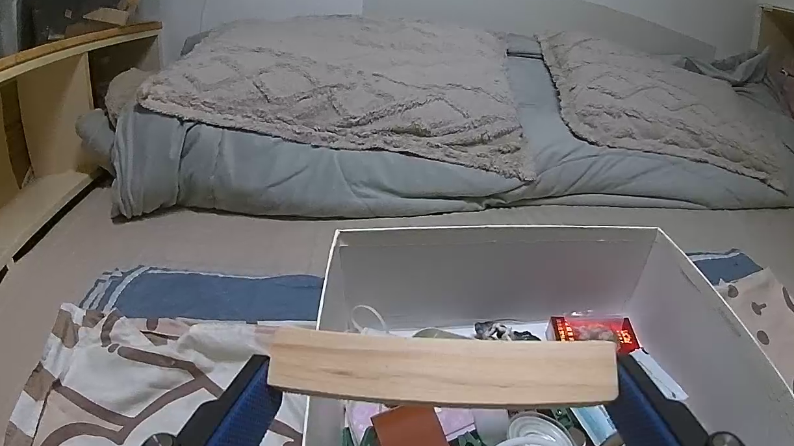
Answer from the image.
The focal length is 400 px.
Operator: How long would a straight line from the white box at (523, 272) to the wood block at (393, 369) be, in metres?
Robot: ~0.27m
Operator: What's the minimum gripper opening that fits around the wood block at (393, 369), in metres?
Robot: ~0.02m
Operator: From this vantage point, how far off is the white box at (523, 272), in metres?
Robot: ~0.36m
